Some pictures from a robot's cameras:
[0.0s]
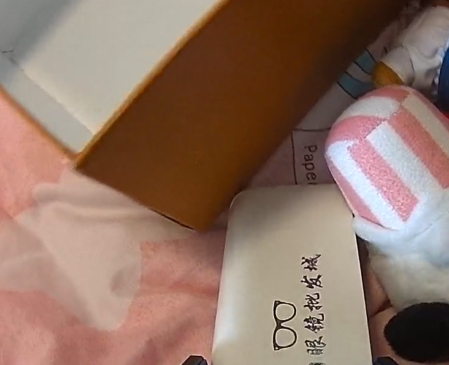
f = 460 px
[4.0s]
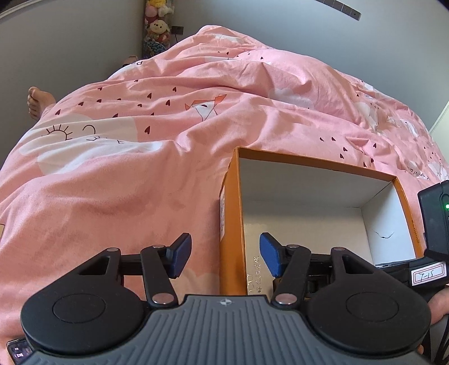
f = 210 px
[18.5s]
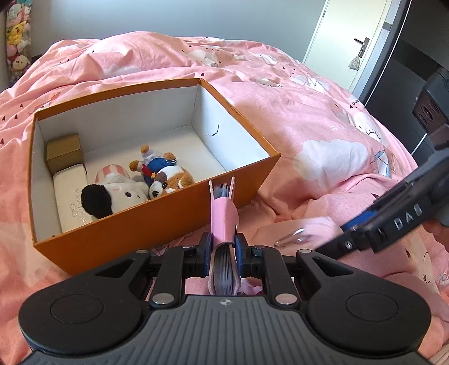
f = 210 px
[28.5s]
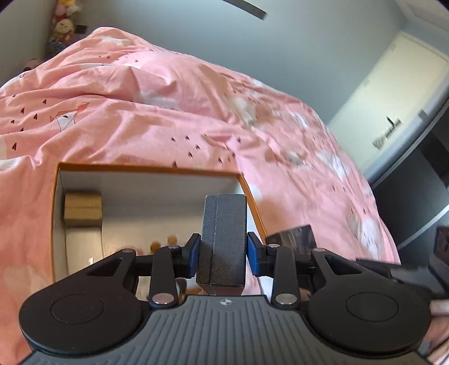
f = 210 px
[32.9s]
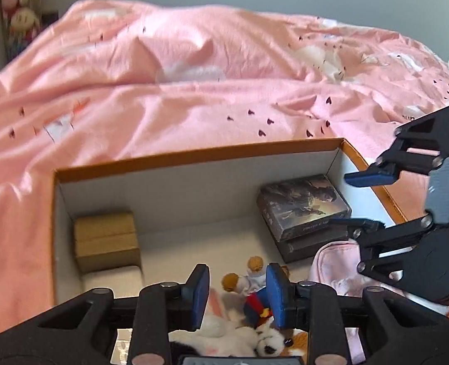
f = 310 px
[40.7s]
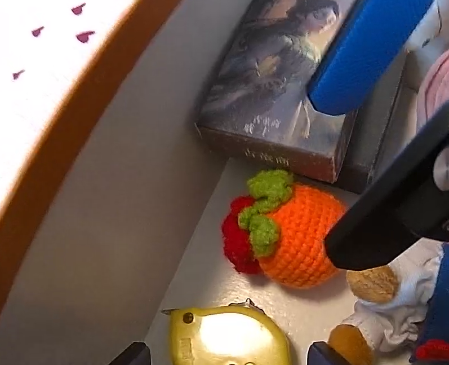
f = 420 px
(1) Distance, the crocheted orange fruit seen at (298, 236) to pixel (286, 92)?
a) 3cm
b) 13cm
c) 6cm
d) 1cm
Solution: c
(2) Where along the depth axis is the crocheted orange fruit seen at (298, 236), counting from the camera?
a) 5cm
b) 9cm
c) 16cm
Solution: c
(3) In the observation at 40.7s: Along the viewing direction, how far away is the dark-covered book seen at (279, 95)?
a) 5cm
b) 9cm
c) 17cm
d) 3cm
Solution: c
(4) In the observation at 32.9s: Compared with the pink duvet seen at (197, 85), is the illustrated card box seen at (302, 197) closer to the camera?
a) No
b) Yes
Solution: b
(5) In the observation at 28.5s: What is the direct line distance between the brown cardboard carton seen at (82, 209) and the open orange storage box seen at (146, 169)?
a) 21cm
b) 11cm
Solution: b
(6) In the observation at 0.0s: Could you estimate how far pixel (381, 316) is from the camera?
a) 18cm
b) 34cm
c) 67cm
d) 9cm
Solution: a
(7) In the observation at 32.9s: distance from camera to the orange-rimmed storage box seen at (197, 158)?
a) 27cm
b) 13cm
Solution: a
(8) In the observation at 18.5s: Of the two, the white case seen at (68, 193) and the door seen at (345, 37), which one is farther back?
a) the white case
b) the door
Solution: b
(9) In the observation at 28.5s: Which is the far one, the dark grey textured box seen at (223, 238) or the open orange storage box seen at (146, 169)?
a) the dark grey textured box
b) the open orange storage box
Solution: b
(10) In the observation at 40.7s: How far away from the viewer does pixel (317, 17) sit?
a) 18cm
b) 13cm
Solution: a
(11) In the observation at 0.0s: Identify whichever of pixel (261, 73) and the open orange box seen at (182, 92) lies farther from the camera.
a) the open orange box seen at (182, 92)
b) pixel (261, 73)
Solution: b
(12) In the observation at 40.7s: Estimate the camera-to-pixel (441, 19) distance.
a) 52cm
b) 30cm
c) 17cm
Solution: c
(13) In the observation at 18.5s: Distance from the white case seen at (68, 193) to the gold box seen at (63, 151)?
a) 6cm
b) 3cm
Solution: a
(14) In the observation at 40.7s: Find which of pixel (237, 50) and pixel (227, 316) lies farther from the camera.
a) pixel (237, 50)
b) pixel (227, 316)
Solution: a
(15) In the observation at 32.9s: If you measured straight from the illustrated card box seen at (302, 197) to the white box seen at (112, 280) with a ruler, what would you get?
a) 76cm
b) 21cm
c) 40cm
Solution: b
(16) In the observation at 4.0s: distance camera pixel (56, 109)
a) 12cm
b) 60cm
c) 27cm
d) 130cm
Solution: c
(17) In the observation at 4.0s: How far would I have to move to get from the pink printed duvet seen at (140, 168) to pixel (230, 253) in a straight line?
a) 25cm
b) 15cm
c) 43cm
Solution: b
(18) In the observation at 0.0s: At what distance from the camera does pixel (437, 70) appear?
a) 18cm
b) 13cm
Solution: a
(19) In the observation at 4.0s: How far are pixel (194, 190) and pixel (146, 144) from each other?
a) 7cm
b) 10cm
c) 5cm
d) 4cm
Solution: b
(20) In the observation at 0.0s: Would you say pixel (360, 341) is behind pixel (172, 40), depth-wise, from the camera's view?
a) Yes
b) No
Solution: b
